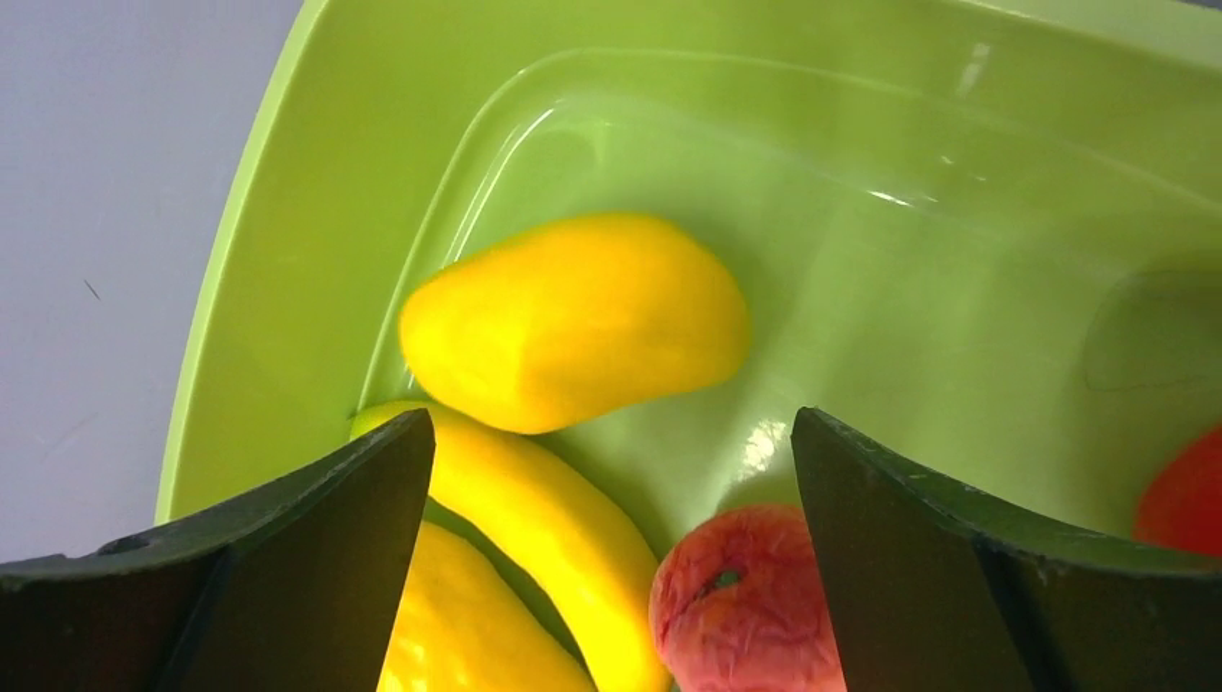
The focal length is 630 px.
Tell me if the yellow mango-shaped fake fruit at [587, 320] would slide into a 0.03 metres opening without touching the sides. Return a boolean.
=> False
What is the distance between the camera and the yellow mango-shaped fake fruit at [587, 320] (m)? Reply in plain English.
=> The depth of the yellow mango-shaped fake fruit at [587, 320] is 0.171 metres.
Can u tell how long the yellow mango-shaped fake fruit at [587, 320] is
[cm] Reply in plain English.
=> The estimated length of the yellow mango-shaped fake fruit at [587, 320] is 10.2 centimetres.
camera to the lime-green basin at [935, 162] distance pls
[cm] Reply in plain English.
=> From the lens, the lime-green basin at [935, 162] is about 16.6 centimetres away.
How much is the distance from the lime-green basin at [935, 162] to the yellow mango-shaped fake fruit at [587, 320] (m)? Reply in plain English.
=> The distance separating the lime-green basin at [935, 162] and the yellow mango-shaped fake fruit at [587, 320] is roughly 0.103 metres.
